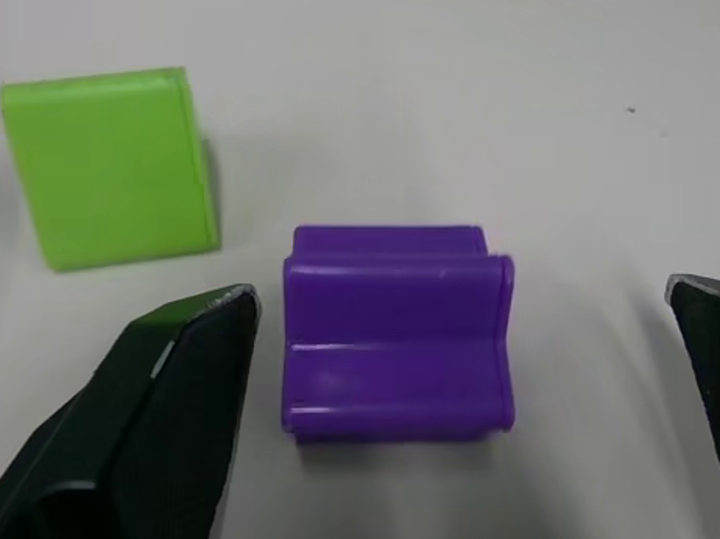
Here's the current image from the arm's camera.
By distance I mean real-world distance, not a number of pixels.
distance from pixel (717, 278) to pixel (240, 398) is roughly 9.3 cm
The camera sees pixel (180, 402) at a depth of 7.1 cm.
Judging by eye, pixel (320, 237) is 9.7 cm from the camera.
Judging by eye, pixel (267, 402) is 10.0 cm from the camera.
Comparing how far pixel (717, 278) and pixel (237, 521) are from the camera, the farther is pixel (717, 278).
